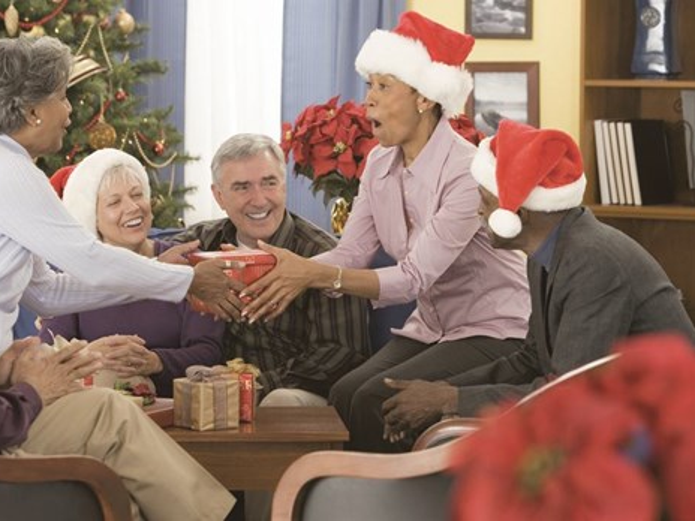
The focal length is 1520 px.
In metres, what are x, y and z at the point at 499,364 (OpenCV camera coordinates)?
(0.37, 0.25, 3.70)

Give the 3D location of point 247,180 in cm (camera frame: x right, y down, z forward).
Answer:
(-28, -23, 431)

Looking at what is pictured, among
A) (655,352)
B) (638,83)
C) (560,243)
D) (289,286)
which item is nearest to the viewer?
(655,352)

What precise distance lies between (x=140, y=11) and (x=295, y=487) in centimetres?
514

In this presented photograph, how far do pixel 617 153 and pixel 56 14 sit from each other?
7.23 ft

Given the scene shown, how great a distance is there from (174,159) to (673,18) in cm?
209

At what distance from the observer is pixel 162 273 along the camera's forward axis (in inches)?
144

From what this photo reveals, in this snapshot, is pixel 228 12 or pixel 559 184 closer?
pixel 559 184

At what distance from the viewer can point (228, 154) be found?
4.36 meters

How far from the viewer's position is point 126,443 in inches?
116

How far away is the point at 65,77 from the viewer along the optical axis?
353cm

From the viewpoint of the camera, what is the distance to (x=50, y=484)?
257cm

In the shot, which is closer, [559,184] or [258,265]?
[559,184]

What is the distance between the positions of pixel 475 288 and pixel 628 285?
3.45 feet

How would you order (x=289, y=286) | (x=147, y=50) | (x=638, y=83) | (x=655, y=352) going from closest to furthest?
(x=655, y=352)
(x=289, y=286)
(x=638, y=83)
(x=147, y=50)

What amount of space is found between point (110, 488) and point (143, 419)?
1.17 ft

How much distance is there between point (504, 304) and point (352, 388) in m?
0.46

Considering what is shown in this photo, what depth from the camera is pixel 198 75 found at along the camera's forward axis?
7307 millimetres

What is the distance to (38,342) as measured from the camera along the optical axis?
9.72 ft

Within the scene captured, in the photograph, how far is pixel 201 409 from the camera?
3.31 m

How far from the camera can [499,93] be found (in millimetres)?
7184

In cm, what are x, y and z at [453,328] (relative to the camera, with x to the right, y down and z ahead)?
(29, 18, 413)
